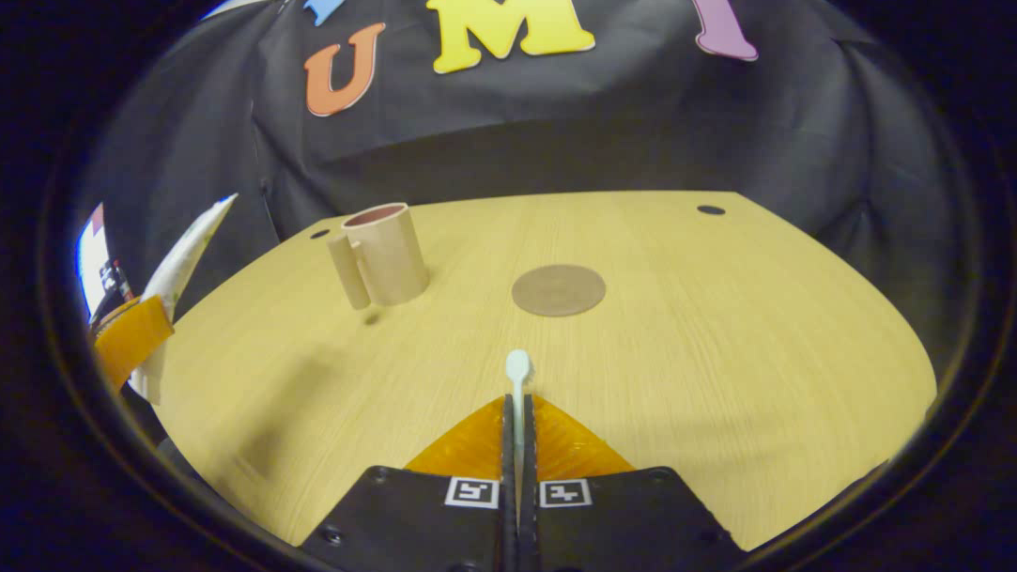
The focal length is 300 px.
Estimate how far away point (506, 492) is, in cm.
6.6
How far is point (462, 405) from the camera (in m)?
0.179
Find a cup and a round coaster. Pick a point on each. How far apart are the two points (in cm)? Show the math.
Cup: pixel (373, 249), depth ≈ 26.4 cm
Round coaster: pixel (561, 288), depth ≈ 29.5 cm
Offset across the image ≈ 18.7 cm
Depth offset = 29.5 - 26.4 = 3.1 cm
Total distance = sqrt(offset across the image^2 + depth offset^2) = sqrt(18.7^2 + 3.1^2) = 19.0 cm
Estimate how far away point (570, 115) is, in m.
0.508
